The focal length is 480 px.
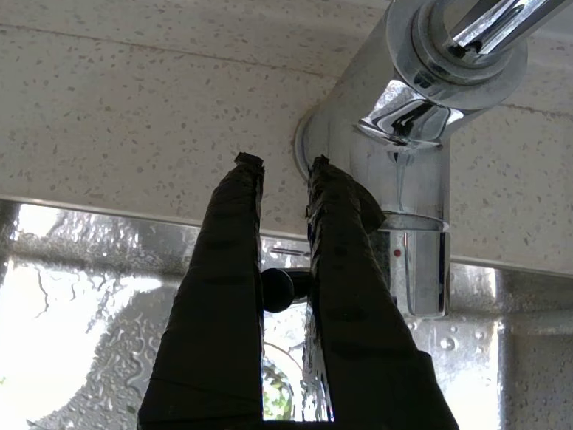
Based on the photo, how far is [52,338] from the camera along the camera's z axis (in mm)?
398

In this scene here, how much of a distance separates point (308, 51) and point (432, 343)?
1.075 ft

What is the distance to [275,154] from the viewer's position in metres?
0.248

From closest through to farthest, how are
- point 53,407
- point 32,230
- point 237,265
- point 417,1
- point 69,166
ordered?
point 237,265 → point 417,1 → point 69,166 → point 32,230 → point 53,407

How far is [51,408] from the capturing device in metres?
0.390

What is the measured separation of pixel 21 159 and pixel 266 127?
0.123 meters

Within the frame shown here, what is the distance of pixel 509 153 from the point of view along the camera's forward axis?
27.2 centimetres

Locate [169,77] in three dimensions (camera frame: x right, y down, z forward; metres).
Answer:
(-0.060, -0.071, 0.242)

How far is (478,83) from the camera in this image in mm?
148

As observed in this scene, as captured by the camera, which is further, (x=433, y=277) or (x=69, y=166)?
(x=69, y=166)

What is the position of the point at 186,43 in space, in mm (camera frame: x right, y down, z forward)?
(-50, -85, 235)

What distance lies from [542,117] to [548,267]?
0.080 meters

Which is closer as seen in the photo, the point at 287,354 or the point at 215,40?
the point at 215,40

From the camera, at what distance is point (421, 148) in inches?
6.99

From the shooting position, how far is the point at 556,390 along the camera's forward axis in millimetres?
413

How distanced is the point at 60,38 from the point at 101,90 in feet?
0.110

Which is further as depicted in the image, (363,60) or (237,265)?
(363,60)

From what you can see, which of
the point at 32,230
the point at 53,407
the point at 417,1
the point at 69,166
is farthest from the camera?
the point at 53,407

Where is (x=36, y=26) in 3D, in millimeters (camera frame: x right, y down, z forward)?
(-124, -94, 226)

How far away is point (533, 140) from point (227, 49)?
0.561ft

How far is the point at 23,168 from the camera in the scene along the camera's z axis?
22.4cm

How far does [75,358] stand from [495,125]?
36.5 centimetres

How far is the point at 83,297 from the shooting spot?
410 mm
